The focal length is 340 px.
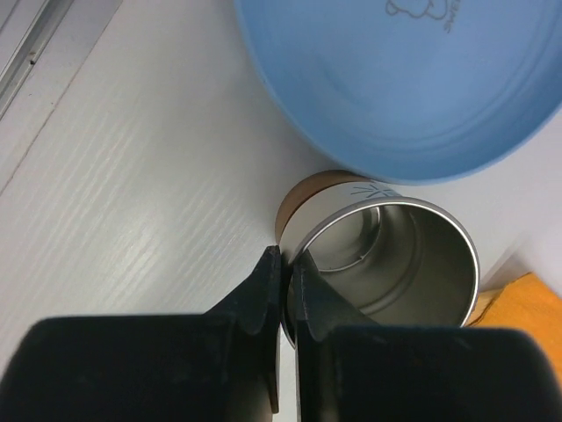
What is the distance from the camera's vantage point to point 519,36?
0.19 m

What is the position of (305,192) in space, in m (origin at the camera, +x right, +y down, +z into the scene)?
(0.010, -0.010, 0.177)

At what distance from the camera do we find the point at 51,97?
16.0 cm

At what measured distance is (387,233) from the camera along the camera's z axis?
18.6 cm

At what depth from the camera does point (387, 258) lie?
0.595 feet

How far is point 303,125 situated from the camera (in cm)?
17.7

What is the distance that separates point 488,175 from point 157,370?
0.24 meters

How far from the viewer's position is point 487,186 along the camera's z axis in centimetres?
22.4

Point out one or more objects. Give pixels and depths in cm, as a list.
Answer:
- metal cup [385,264]: 18.1 cm
- blue plate [413,79]: 18.8 cm

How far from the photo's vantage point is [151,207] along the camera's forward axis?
0.18 m

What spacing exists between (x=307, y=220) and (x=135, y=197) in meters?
0.10

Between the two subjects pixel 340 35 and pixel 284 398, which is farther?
pixel 340 35

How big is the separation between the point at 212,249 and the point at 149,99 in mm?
86

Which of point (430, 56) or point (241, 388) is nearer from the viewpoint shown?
point (241, 388)

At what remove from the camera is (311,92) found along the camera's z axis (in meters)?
0.18

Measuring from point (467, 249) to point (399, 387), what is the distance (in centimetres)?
11.8

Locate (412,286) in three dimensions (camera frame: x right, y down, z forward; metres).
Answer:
(0.060, 0.035, 0.162)
